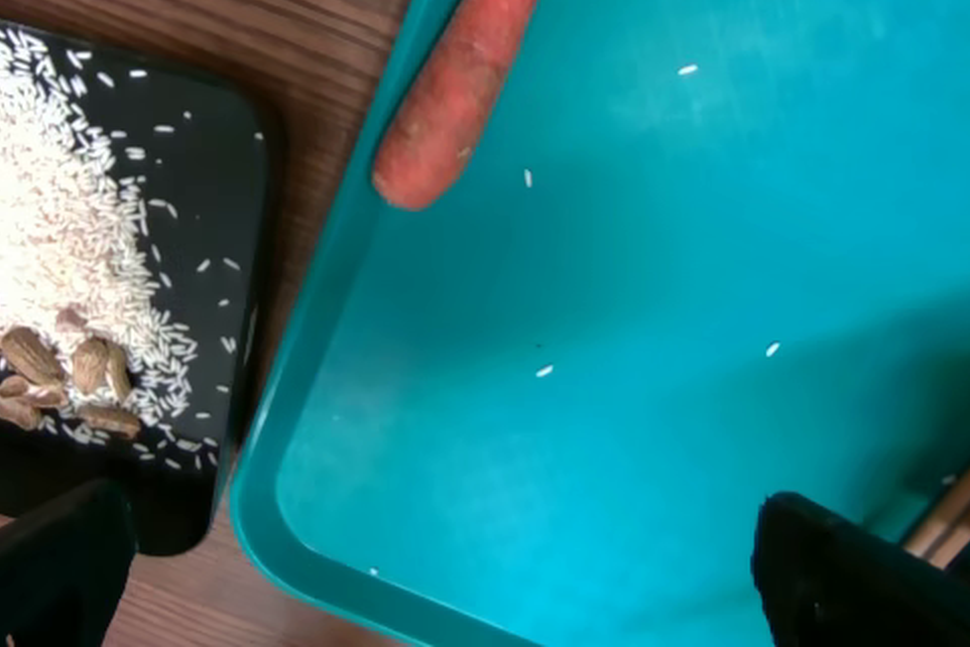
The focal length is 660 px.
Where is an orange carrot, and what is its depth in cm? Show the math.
Pixel: (436, 130)
Edges: (439, 40), (504, 76)
Size in the image = √((504 - 439)² + (76 - 40)²) = 74 px
Real size ≈ 2.3 cm
Depth = focal length · real size / size in the image = 660 · 2.3 / 74 = 20.5 cm
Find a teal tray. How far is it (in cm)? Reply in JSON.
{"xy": [813, 196], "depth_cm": 22.3}
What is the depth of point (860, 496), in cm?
25.9
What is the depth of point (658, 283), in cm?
23.8
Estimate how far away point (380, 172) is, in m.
0.212
